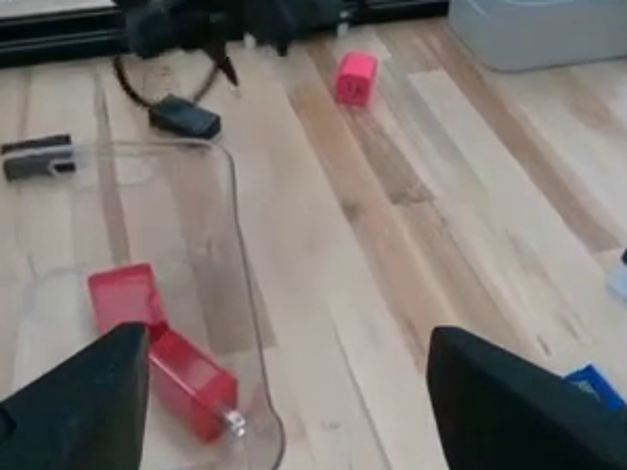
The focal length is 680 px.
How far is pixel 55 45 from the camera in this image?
70.1 centimetres

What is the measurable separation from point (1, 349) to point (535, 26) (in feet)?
1.923

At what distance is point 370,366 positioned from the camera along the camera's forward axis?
0.473 metres

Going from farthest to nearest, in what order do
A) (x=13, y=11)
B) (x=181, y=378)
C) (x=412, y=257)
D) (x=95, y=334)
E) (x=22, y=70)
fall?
(x=13, y=11) → (x=22, y=70) → (x=412, y=257) → (x=95, y=334) → (x=181, y=378)

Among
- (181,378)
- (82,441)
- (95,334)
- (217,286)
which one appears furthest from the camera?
(217,286)

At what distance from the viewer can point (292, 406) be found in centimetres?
44.6

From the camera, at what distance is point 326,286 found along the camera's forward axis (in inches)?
20.45

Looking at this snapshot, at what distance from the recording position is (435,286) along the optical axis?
53.0 cm

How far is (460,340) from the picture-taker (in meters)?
0.102

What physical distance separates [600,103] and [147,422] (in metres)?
0.552

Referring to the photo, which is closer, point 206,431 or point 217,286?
point 206,431

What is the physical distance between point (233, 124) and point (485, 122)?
244 mm

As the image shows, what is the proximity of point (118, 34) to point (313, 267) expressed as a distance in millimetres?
377

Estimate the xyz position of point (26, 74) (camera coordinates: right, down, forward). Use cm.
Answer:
(-30.4, -17.0, 68.6)

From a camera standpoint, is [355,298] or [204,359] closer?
[204,359]

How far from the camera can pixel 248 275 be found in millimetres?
521

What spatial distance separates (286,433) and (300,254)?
0.506ft

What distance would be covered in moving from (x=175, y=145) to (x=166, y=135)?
0.062 feet

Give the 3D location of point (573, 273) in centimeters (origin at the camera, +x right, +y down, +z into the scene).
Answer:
(19.8, 3.0, 55.4)

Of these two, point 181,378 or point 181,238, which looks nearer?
point 181,378

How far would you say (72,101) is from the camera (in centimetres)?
66.0

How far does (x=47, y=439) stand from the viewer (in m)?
0.064

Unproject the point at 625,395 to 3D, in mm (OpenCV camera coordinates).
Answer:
(205, 107, 479)
